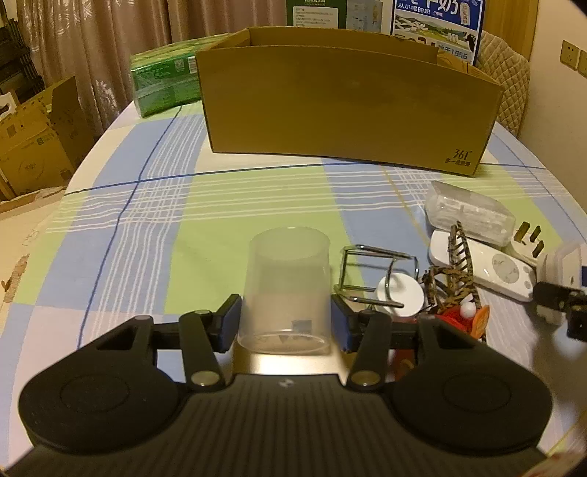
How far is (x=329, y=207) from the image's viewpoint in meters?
0.252

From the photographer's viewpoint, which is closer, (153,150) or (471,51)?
(153,150)

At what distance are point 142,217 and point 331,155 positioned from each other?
21.5cm

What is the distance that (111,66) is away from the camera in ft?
3.594

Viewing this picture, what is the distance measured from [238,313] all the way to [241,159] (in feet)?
0.703

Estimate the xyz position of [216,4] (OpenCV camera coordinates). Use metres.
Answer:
(-0.353, -1.157, 0.989)

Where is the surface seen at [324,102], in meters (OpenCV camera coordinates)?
(0.039, -0.132, 0.252)

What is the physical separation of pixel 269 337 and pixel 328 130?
0.226 metres

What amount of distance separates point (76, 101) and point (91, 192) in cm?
95.3

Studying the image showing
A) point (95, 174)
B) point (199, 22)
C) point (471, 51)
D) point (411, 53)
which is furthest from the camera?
point (199, 22)

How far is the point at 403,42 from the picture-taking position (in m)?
0.337

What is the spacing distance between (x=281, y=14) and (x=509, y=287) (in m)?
1.470

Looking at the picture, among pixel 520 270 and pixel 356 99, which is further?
pixel 356 99

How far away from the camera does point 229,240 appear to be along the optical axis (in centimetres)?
22.6

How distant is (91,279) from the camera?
194 millimetres

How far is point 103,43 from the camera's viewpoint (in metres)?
0.969

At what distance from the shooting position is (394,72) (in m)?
0.214

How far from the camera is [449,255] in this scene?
187 millimetres

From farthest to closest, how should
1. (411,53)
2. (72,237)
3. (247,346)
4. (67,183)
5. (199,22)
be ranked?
(199,22), (67,183), (411,53), (72,237), (247,346)

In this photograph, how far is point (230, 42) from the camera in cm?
29.1

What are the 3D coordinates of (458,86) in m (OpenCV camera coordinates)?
(0.175, -0.150, 0.207)

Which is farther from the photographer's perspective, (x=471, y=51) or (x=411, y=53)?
(x=471, y=51)

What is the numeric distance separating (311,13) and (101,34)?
1.357 meters
